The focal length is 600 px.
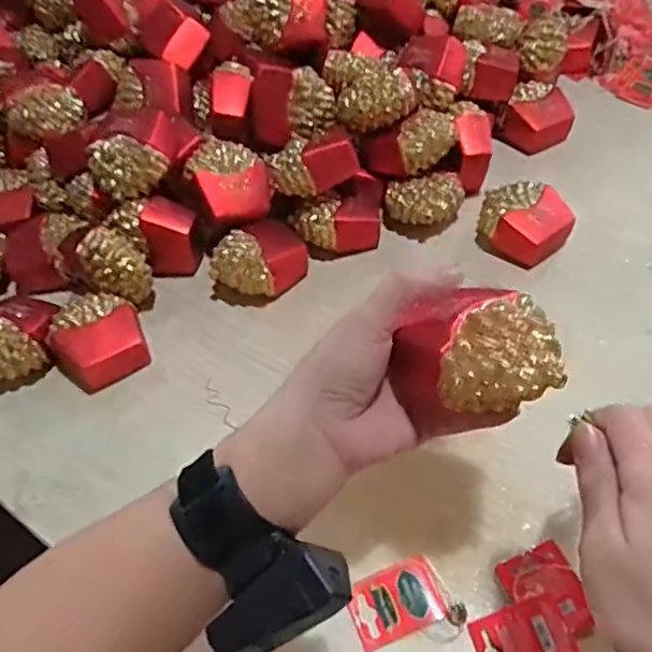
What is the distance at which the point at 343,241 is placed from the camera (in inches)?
22.95

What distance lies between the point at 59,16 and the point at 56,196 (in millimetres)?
250

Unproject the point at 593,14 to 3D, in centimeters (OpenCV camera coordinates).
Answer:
(31.9, -36.4, 73.6)

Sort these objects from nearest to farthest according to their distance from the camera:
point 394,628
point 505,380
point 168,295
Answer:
point 505,380 → point 394,628 → point 168,295

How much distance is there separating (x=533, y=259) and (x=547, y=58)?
28.5cm

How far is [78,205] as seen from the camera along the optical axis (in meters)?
0.615

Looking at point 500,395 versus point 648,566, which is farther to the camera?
point 500,395

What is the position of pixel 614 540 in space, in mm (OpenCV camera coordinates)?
(121, 89, 230)

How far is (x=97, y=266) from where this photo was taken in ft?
1.812

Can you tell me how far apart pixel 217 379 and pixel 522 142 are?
41.6 centimetres

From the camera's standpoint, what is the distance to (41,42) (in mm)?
784

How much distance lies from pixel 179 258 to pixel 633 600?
19.32 inches

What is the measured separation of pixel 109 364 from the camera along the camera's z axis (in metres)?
0.521

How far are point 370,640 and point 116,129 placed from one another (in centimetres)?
47.0

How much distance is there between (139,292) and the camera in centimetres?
57.6

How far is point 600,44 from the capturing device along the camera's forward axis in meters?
0.742

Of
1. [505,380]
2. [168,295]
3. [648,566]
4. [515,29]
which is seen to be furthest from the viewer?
[515,29]

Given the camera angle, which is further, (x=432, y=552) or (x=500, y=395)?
(x=432, y=552)

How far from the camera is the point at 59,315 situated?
540mm

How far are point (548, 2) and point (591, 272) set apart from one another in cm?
43.6

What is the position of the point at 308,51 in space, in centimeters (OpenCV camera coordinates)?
(-1.5, -28.6, 68.1)

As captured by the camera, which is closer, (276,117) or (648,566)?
(648,566)

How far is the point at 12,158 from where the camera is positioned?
2.240 ft
